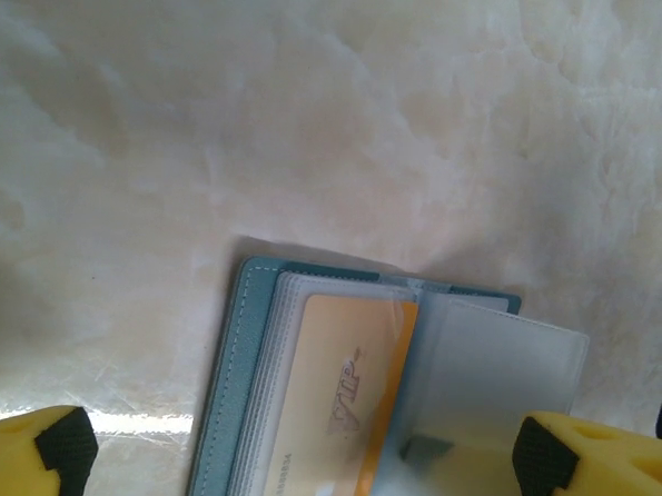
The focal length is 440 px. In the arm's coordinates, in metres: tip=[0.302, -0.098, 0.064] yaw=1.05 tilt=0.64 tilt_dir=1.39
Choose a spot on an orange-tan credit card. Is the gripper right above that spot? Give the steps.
Orange-tan credit card: pixel (341, 412)
Where the gripper would land: (204, 345)
Gap right in the picture: about 0.045 m
Gap up in the picture: about -0.032 m
Picture right, in the arm's axes = (cos(yaw), sin(yaw)) = (cos(1.05), sin(1.05)) = (0.498, 0.867)
Picture up, in the arm's axes = (-sin(yaw), cos(yaw)) = (-0.867, 0.498)
Move = gap right * picture right + gap up * picture up = 0.045 * (0.498, 0.867) + (-0.032) * (-0.867, 0.498) = (0.050, 0.023) m
Goal = tip + move = (0.302, -0.098) + (0.050, 0.023) = (0.352, -0.075) m
Distance to move = sqrt(0.050^2 + 0.023^2) = 0.055 m
Lined up (within 0.02 m)? 0.055 >= 0.02, so no
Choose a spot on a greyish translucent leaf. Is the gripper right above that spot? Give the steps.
Greyish translucent leaf: pixel (495, 378)
Where the gripper would land: (204, 345)
Gap right in the picture: about 0.106 m
Gap up in the picture: about -0.028 m
Picture right, in the arm's axes = (cos(yaw), sin(yaw)) = (cos(1.05), sin(1.05)) = (0.498, 0.867)
Picture up, in the arm's axes = (-sin(yaw), cos(yaw)) = (-0.867, 0.498)
Move = gap right * picture right + gap up * picture up = 0.106 * (0.498, 0.867) + (-0.028) * (-0.867, 0.498) = (0.077, 0.078) m
Goal = tip + move = (0.302, -0.098) + (0.077, 0.078) = (0.379, -0.020) m
Distance to move = sqrt(0.077^2 + 0.078^2) = 0.110 m
Lined up (within 0.02 m)? 0.110 >= 0.02, so no
